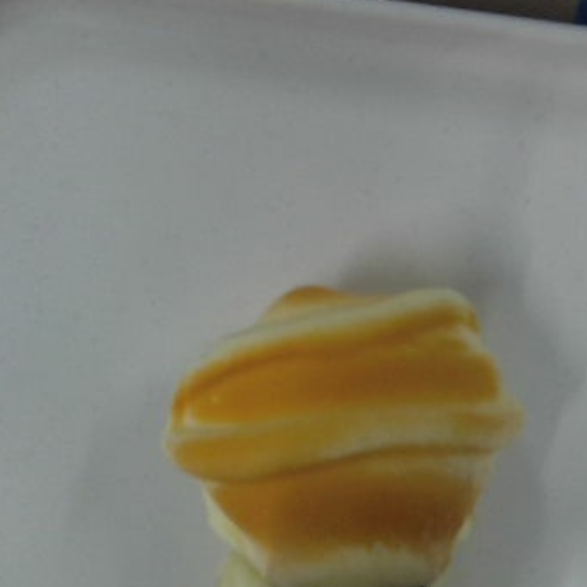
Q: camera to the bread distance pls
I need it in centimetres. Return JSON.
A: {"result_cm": 12.5}
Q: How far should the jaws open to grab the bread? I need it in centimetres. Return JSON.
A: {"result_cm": 5.4}
